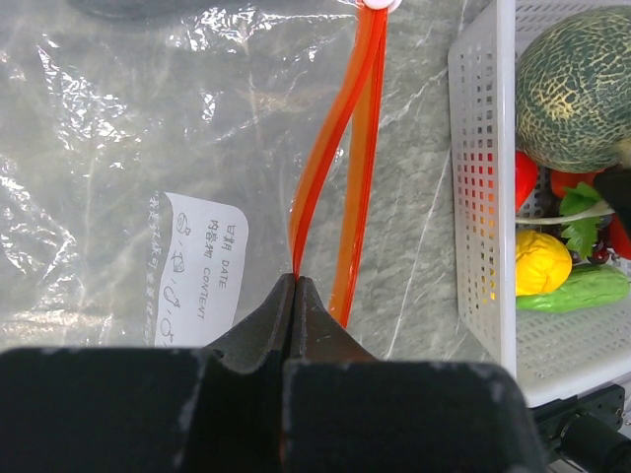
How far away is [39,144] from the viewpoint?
0.849 feet

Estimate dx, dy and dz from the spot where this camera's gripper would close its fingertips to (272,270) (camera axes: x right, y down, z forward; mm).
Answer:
(-30, 9, 182)

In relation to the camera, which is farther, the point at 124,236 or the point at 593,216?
the point at 593,216

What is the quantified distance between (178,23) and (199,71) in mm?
34

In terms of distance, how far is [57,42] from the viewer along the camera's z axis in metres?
0.25

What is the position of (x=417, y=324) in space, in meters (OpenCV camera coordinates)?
(0.106, 0.088, 0.395)

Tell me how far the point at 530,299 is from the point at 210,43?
382mm

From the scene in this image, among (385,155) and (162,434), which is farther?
(385,155)

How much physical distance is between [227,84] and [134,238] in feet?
0.45

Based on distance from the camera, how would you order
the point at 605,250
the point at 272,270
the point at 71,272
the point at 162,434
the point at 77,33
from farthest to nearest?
1. the point at 605,250
2. the point at 272,270
3. the point at 71,272
4. the point at 77,33
5. the point at 162,434

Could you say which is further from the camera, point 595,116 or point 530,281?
point 530,281

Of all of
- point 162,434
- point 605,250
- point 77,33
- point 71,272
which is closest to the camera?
point 162,434

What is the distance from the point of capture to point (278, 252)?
0.33 meters

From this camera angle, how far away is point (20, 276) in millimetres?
269

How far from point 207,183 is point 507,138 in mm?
220

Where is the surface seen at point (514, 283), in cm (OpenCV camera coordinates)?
(15.0, 3.3, 28.8)

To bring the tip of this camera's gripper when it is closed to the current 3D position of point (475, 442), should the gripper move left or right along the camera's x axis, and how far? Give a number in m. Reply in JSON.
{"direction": "right", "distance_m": 0.018}

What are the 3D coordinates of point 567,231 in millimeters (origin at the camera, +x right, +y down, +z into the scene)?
(242, -8, 366)

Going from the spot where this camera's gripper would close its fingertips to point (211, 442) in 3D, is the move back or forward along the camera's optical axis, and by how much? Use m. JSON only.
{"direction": "back", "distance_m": 0.108}

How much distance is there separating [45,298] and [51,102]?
0.449ft

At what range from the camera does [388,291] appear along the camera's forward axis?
1.233 ft

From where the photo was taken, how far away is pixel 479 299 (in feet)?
1.13

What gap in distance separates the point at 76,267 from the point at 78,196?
5.2 cm

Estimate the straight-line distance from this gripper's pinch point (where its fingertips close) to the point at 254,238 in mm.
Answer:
178

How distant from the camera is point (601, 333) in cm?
38.6

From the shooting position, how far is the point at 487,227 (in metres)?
0.31

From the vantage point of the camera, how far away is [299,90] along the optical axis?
31.2 centimetres
